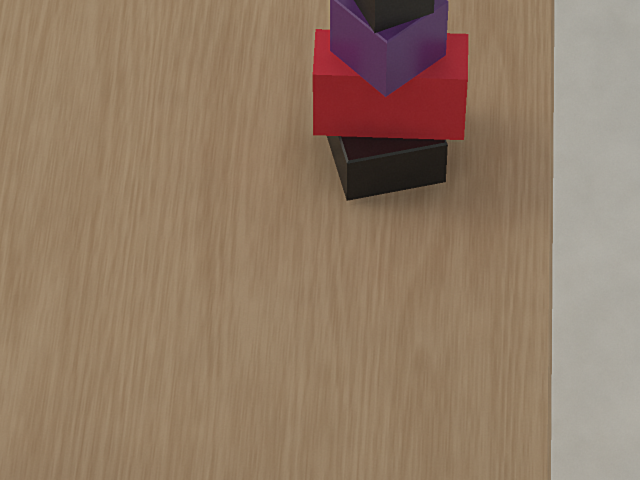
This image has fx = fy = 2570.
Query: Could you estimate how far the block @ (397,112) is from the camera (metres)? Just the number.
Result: 1.37
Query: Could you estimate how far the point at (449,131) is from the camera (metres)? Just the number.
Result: 1.38
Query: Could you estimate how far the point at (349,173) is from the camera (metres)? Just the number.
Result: 1.39
